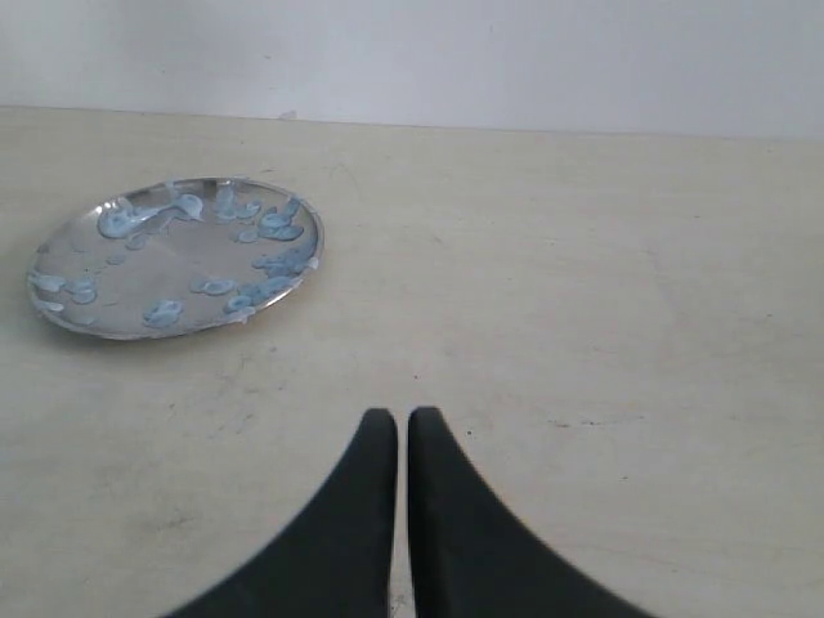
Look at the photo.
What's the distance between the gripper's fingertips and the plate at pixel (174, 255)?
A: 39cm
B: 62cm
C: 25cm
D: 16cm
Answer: A
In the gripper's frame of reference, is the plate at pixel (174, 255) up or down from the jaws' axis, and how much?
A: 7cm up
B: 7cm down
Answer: B
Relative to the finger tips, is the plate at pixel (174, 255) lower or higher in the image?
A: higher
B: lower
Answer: A
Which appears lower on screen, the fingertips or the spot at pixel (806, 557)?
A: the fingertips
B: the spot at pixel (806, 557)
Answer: B
